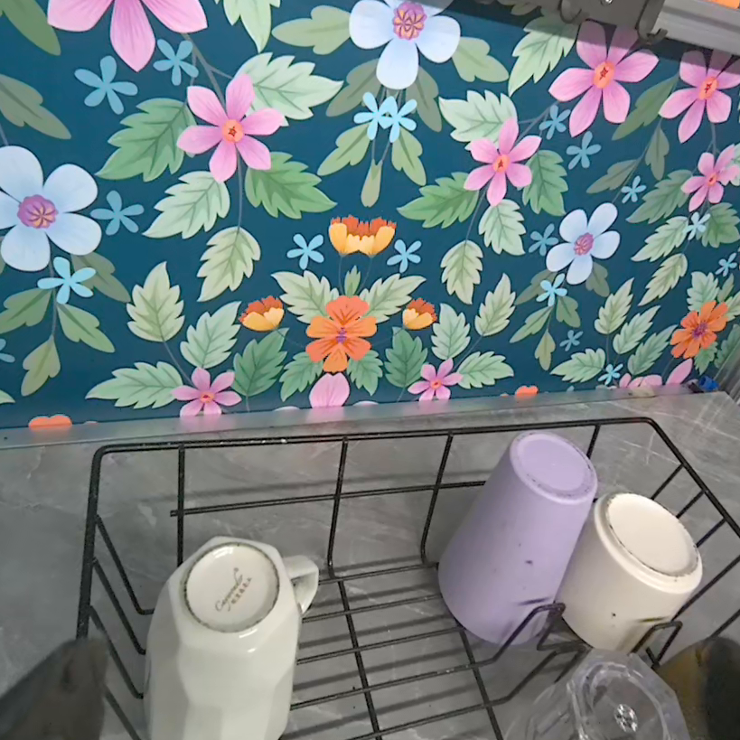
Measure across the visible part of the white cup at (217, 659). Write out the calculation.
Actual size ≈ 7.3 cm
Endpoints: (148, 644), (293, 677)
Apparent size = √((293 − 148)² + (677 − 644)²) = 149 px
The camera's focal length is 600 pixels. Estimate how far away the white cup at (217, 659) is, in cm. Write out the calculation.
Depth = focal length × actual size ÷ apparent size = 600 × 7.3 ÷ 149 = 29.4 cm
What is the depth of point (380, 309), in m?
0.596
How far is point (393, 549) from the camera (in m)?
0.505
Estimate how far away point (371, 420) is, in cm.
61.9
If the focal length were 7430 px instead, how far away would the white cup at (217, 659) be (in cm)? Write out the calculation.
Depth = focal length × actual size ÷ apparent size = 7430 × 7.3 ÷ 149 = 364.0 cm
